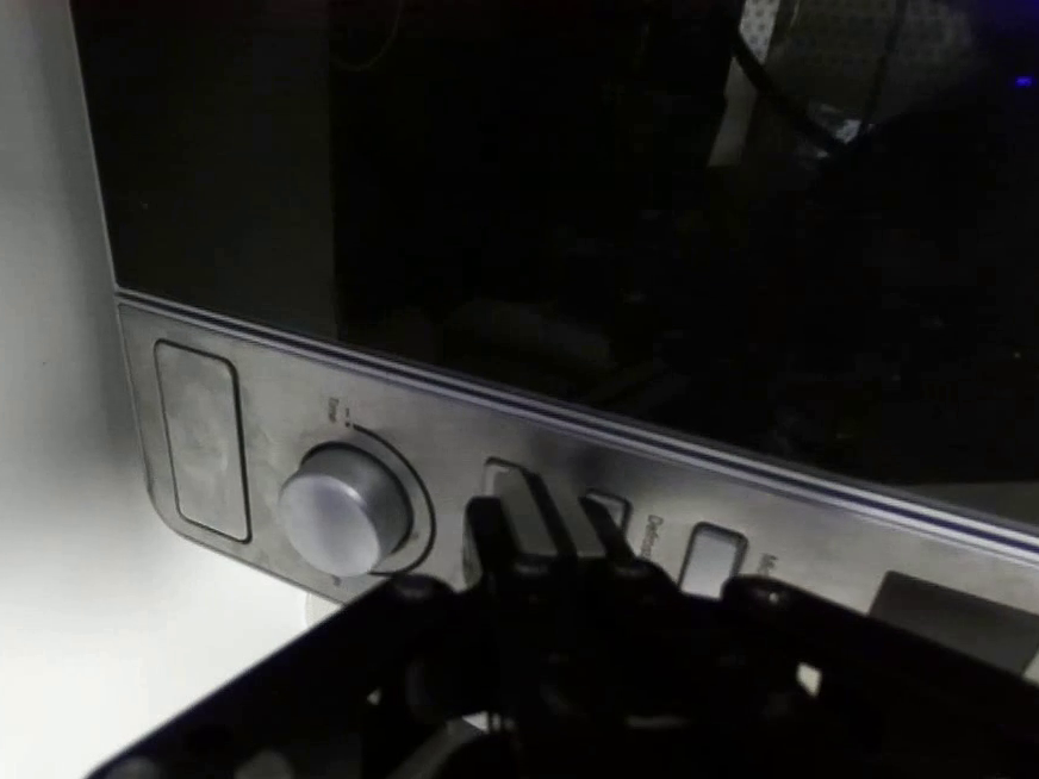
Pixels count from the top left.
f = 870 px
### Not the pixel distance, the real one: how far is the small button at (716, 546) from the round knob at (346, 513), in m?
~0.078 m.

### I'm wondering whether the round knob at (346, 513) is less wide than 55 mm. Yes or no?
Yes.

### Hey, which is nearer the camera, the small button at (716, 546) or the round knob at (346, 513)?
The small button.

